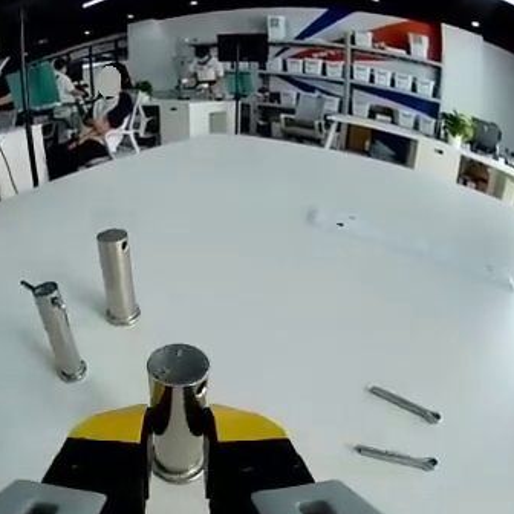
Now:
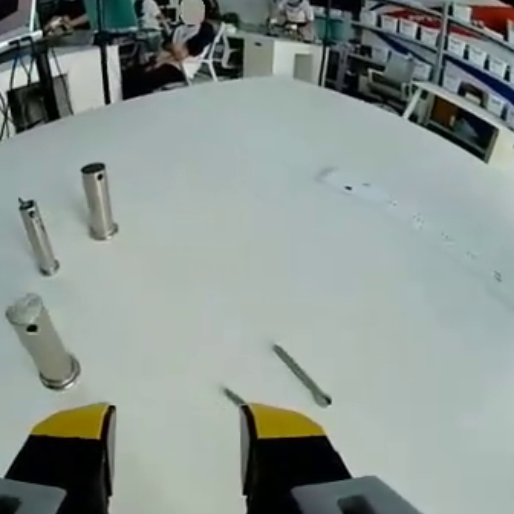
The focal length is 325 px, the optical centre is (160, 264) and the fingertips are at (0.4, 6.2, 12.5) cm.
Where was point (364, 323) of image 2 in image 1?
[423, 342]
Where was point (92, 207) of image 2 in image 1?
[111, 286]
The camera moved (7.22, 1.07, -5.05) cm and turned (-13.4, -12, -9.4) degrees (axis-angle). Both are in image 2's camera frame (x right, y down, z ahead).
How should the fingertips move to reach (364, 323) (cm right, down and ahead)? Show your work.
In image 1: (423, 342)
Lens distortion: too large to triangulate
Depth by eye ~ 19.5 cm
Right of the camera ~ 14.5 cm
Down from the camera ~ 4.2 cm
Offset = (right, down, depth) - fingertips = (14.5, 4.2, 19.5) - (0.4, 6.2, 12.5) = (14.1, -2.0, 7.0) cm
If I closed now, would that point be between the fingertips? no
